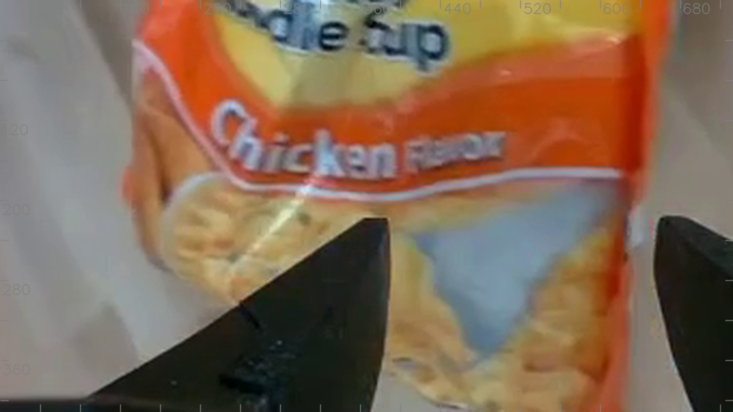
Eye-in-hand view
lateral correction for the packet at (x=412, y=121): Left
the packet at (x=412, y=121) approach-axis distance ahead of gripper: 0.02 meters
